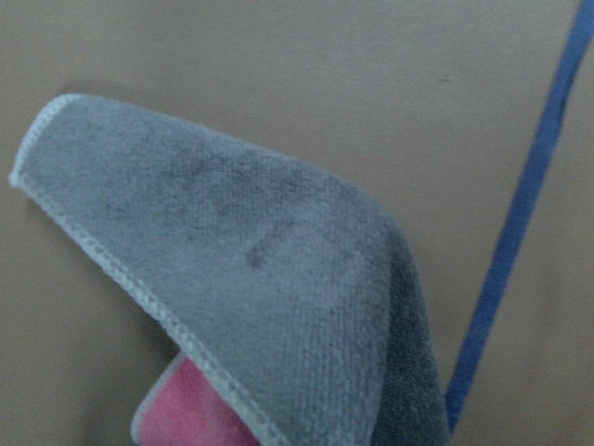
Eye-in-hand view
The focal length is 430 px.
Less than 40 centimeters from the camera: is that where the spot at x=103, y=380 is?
Yes
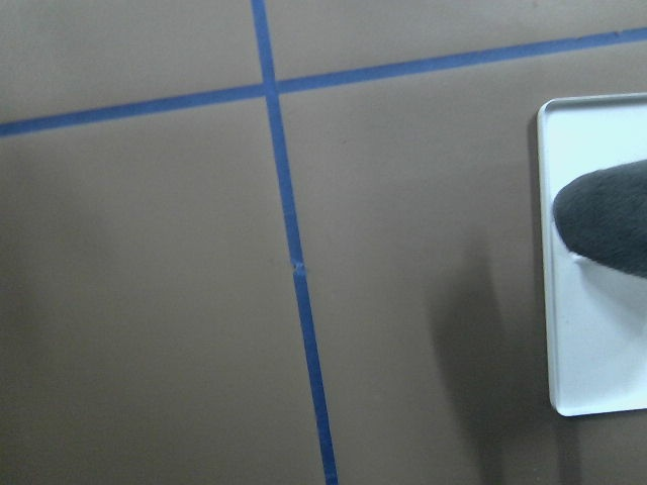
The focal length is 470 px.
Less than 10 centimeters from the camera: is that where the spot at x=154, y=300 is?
No
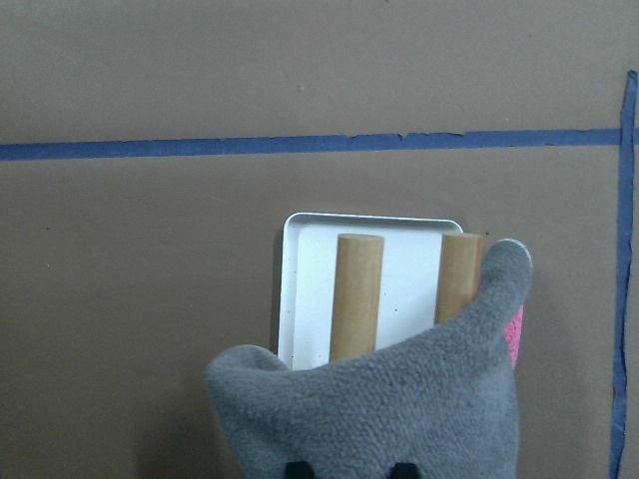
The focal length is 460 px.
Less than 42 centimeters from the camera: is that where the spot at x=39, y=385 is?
Yes
